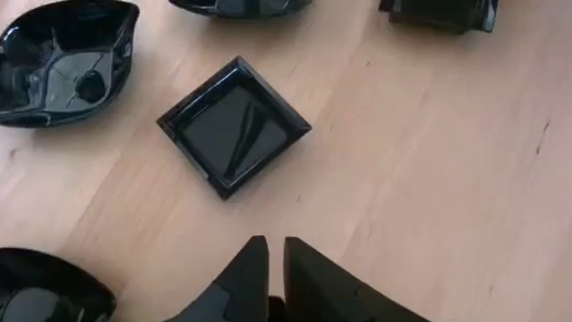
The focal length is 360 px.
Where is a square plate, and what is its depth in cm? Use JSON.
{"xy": [236, 125], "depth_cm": 21.0}
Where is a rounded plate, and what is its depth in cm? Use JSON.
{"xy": [6, 303], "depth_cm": 17.9}
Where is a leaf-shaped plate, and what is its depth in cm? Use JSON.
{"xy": [61, 61], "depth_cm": 23.2}
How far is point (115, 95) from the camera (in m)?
0.21
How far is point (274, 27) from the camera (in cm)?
22.9
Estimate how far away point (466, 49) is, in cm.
21.2
